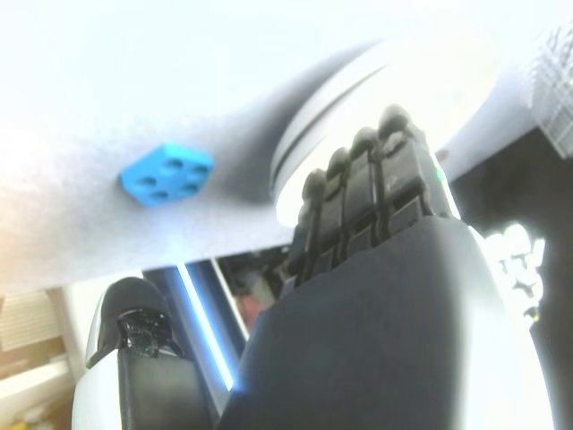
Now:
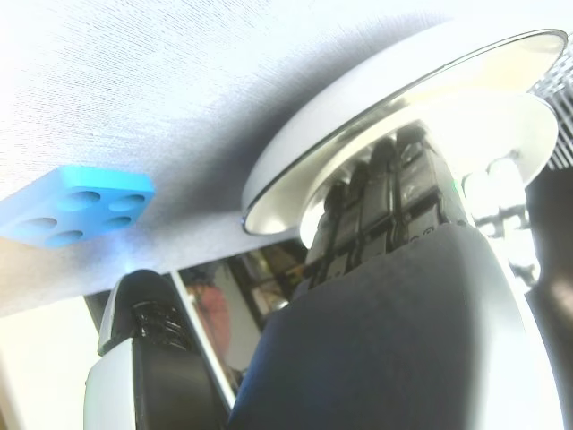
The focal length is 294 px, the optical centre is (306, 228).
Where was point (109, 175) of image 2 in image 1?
[188, 151]
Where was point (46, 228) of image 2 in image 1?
[149, 188]
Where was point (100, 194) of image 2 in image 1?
[183, 163]
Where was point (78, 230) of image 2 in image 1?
[166, 191]
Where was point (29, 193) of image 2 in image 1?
[145, 160]
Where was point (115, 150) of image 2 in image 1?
[193, 134]
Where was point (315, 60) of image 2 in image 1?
[312, 72]
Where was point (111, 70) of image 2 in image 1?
[197, 83]
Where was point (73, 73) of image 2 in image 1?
[180, 85]
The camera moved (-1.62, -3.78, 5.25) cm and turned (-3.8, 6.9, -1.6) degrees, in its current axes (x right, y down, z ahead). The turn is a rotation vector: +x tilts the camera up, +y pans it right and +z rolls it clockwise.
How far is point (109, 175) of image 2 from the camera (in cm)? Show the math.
Match in image 1: (188, 151)
Lens distortion: small
With the camera's turn undone = (188, 151) rotated by (3.8, -6.9, 1.6) degrees = (144, 120)
Parallax in y = 120 - 175 = -55 px
Pixels from centre = 120 - 228 = -108 px
Depth = (focal length · move down - pixels from centre · move ahead) / parallax = (294 · (-3.78) - (-108) · 5.25) / (-55) = (-1111.32 - (-567)) / (-55) = -544.32 / (-55) = 9.9 cm
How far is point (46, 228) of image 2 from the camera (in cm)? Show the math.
Match in image 1: (149, 188)
Lens distortion: small
With the camera's turn undone = (149, 188) rotated by (3.8, -6.9, 1.6) degrees = (99, 159)
Parallax in y = 159 - 228 = -69 px
Pixels from centre = 159 - 228 = -69 px
Depth = (focal length · move down - pixels from centre · move ahead) / parallax = (294 · (-3.78) - (-69) · 5.25) / (-69) = (-1111.32 - (-362.25)) / (-69) = -749.07 / (-69) = 10.9 cm
